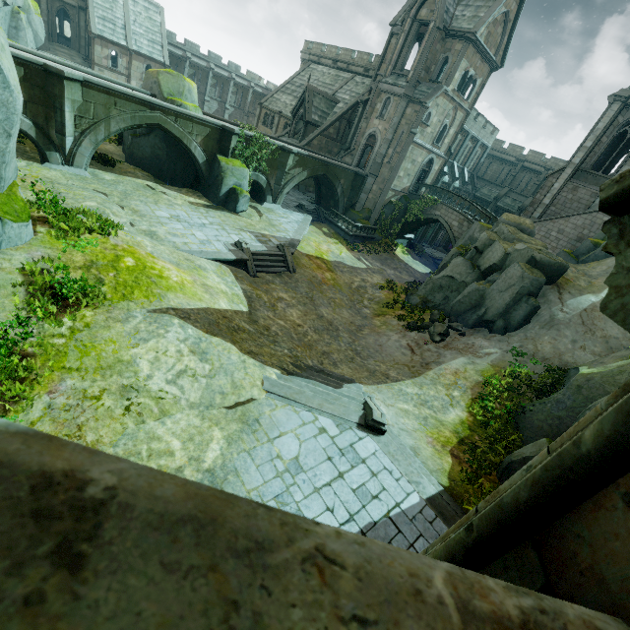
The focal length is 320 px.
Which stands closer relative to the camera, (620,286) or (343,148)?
(620,286)

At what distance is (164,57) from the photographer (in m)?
42.4

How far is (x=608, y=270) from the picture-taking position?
1908cm

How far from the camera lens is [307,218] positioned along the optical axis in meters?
29.1

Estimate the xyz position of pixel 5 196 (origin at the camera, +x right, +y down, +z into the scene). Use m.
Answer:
(-9.46, -3.62, 9.62)

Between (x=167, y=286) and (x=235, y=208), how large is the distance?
13.4 metres

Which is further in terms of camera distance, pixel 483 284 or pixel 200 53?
pixel 200 53

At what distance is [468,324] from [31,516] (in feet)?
65.9

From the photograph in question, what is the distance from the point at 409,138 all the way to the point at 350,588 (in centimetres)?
3486

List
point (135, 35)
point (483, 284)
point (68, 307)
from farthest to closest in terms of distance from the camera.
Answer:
point (135, 35)
point (483, 284)
point (68, 307)

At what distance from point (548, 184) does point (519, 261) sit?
53.8 ft

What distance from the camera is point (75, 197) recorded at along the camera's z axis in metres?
15.5

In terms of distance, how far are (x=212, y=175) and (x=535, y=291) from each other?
21.8 m

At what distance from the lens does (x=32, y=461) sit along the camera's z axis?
428mm

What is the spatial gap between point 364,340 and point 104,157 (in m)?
21.8

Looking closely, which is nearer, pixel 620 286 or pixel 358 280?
pixel 620 286

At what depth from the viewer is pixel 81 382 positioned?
7410 millimetres

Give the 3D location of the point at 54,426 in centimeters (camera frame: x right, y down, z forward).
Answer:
(-543, 233, 657)

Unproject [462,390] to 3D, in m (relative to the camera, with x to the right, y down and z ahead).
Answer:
(6.67, 3.41, 14.28)

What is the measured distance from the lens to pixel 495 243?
1933 centimetres

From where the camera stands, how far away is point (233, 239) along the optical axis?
1886cm

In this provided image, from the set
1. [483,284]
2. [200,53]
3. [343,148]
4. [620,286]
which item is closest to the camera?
[620,286]

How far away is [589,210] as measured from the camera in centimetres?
2562
